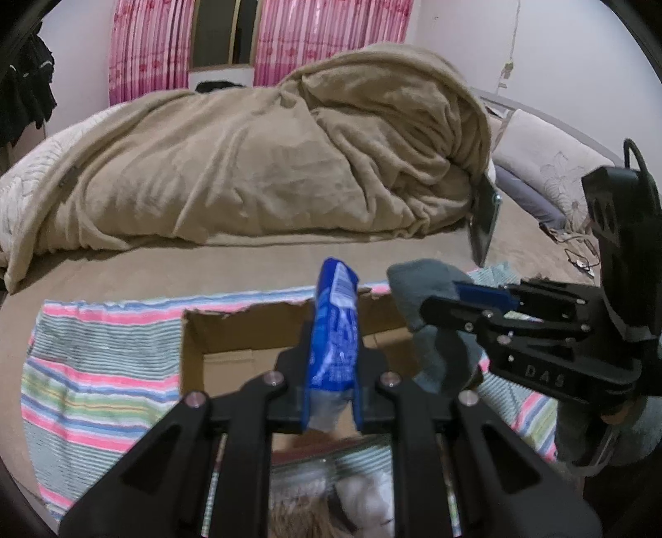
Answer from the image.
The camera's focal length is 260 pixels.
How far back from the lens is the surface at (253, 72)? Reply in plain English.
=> Around 1.921 m.
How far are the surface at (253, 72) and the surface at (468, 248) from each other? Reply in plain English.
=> I get 2.608 m.
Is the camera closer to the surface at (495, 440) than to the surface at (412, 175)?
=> Yes
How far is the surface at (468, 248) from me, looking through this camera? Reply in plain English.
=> 0.543 m from the camera.
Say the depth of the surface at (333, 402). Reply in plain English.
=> The surface at (333, 402) sits about 0.080 m away.
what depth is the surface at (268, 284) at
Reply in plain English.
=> The camera is 0.362 m from the surface at (268, 284).
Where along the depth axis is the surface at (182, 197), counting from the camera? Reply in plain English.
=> It's roughly 0.333 m from the lens.
